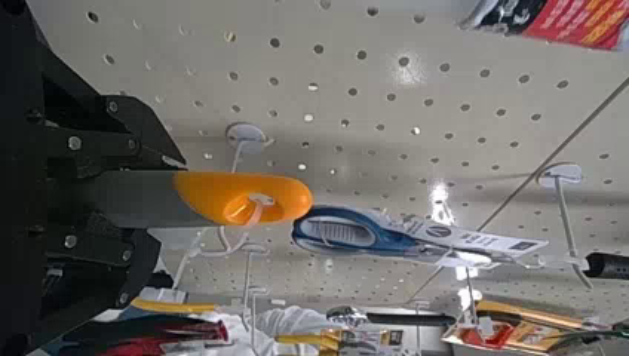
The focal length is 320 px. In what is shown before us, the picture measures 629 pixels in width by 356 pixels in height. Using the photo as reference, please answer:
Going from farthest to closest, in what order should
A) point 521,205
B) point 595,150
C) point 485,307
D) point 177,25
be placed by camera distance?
point 485,307
point 521,205
point 595,150
point 177,25

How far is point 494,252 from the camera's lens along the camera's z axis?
241mm

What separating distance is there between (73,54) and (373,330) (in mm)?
499

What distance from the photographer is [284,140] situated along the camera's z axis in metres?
0.276

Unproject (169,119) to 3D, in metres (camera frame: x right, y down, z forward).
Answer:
(-0.120, -0.051, 0.264)

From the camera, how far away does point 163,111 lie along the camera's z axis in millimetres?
258

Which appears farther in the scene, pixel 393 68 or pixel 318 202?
pixel 318 202

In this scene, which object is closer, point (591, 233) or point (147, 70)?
point (147, 70)

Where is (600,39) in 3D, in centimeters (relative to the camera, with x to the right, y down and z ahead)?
(9.9, -5.0, 11.2)

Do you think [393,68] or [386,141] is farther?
[386,141]

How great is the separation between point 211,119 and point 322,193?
13.0cm

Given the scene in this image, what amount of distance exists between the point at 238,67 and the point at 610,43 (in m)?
0.197

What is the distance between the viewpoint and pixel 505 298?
0.526m

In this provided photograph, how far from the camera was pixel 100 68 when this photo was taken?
0.757 ft

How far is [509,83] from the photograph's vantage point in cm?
22.5

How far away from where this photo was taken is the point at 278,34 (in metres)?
0.206

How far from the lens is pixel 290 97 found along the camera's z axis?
0.242 m

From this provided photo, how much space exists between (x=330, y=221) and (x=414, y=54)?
12.6 centimetres

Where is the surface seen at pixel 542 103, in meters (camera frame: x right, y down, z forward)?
(0.167, -0.058, 0.236)

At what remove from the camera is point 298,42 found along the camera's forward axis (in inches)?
8.24

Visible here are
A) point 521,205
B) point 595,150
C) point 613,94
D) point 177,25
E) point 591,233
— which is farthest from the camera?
point 591,233

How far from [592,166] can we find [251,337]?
49.1 centimetres

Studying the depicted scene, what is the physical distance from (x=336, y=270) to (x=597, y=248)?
32.7 centimetres
